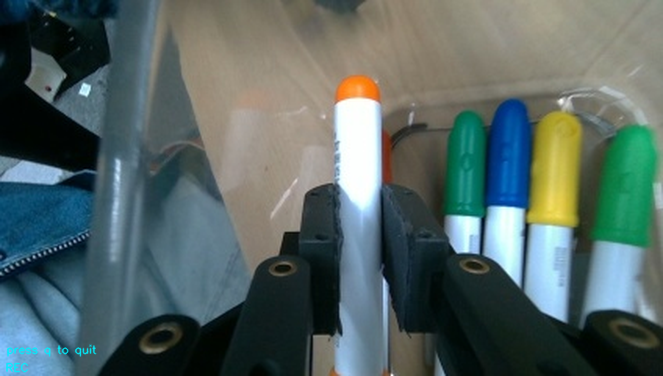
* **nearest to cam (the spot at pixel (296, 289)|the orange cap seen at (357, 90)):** spot at pixel (296, 289)
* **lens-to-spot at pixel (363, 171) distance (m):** 0.10
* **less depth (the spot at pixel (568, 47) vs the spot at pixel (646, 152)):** spot at pixel (646, 152)
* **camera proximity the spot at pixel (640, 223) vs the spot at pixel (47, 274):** spot at pixel (640, 223)
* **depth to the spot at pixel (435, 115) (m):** 0.17
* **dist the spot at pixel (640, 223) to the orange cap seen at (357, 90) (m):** 0.11
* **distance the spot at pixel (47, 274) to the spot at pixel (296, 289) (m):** 0.24
